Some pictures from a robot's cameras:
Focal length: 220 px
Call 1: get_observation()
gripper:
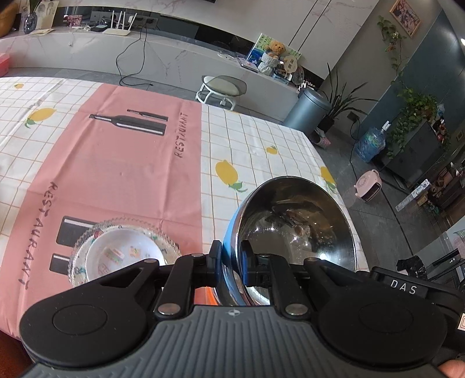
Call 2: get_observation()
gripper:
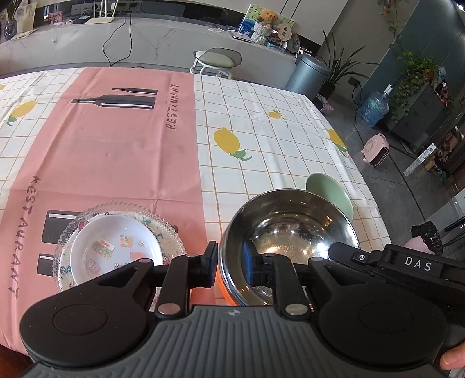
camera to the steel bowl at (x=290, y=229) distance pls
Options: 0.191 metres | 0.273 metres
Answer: 0.191 metres
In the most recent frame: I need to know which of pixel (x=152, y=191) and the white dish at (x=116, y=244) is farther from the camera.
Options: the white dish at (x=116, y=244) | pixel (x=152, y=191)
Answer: pixel (x=152, y=191)
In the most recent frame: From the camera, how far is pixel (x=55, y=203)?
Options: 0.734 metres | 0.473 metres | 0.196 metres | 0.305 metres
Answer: 0.196 metres
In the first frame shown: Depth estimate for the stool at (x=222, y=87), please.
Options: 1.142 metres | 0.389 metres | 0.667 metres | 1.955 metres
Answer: 1.142 metres
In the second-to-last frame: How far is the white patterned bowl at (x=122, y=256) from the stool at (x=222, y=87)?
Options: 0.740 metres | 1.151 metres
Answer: 1.151 metres
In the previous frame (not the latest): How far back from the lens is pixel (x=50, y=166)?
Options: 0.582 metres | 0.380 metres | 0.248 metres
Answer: 0.248 metres
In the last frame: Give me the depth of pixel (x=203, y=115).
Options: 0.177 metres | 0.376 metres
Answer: 0.376 metres
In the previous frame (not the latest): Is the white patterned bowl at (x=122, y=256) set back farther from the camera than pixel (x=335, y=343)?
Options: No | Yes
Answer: Yes
